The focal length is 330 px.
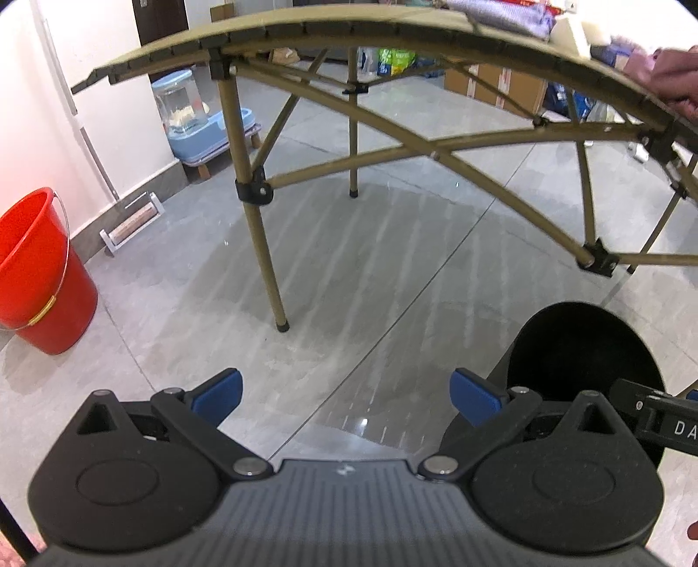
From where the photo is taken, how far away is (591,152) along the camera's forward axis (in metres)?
1.125

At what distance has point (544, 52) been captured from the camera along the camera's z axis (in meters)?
0.122

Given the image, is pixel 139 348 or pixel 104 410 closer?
pixel 104 410

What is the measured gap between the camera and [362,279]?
668 millimetres

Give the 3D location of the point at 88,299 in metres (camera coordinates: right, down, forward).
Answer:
(-0.623, 0.019, 0.597)

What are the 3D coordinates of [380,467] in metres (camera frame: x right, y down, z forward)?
(0.007, 0.036, 0.060)

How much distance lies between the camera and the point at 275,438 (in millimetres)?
474

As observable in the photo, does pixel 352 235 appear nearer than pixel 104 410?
No

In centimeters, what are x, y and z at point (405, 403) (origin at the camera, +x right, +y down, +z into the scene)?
(9.3, 18.4, 50.7)

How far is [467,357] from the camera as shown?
0.553m

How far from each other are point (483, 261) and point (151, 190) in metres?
0.941

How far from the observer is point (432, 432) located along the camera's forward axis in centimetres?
47.5

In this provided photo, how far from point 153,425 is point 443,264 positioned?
0.670 m

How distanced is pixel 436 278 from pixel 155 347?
1.971ft

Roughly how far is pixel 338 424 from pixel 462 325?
29.5 centimetres

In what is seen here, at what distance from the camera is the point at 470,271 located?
674mm

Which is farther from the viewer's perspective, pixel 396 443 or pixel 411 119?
pixel 411 119

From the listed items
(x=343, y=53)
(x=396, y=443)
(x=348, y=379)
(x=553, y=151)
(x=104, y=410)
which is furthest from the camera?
(x=343, y=53)

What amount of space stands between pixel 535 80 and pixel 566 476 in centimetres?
175.7

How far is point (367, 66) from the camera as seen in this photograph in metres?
1.611

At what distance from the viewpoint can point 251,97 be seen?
1456 millimetres

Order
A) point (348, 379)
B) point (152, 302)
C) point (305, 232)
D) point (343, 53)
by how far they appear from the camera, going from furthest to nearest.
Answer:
point (343, 53)
point (305, 232)
point (152, 302)
point (348, 379)

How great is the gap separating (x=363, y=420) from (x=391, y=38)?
495 mm
